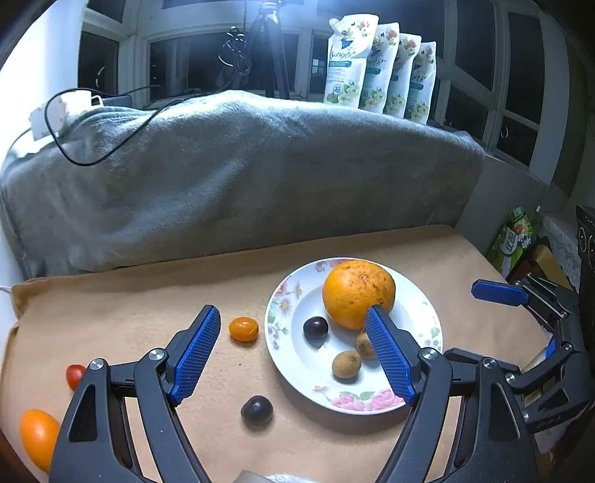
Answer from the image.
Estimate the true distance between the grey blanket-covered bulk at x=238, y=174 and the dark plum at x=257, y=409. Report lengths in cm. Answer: That's roughly 20.9 cm.
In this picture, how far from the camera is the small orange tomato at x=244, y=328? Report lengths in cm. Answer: Around 19.9 cm.
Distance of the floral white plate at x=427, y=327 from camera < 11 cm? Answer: no
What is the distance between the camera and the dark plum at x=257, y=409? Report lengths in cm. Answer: Depth: 13.9 cm.
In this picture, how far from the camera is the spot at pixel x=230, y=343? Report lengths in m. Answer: That's 0.202 m.
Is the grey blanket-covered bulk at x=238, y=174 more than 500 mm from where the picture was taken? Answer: no
